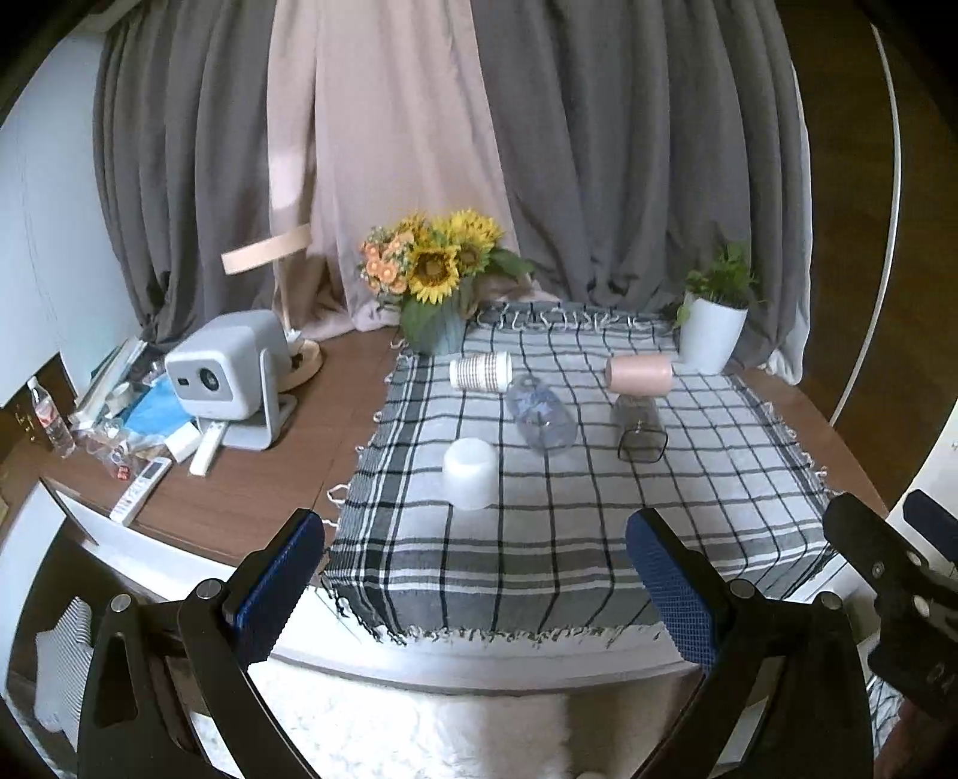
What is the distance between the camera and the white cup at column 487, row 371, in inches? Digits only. 22.2
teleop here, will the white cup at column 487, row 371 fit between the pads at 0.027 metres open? no
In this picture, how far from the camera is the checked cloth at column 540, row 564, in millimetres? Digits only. 351
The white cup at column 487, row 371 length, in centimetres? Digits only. 9.9
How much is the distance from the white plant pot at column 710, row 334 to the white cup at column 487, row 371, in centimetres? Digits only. 43.9
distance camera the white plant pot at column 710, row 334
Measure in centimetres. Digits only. 58.9
